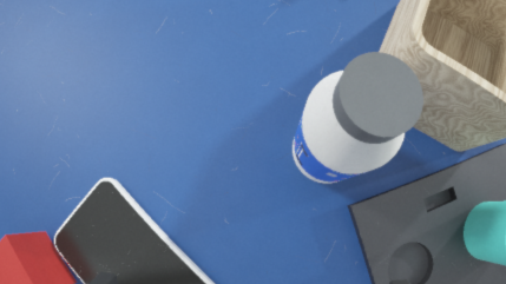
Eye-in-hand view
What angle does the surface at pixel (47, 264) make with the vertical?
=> Around 0 deg
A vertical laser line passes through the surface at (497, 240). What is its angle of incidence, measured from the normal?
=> Around 90 deg
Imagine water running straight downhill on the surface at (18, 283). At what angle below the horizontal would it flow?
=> Around 0 deg
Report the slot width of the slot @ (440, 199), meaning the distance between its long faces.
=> Around 0.01 meters
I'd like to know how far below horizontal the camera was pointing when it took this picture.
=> Around 79 deg
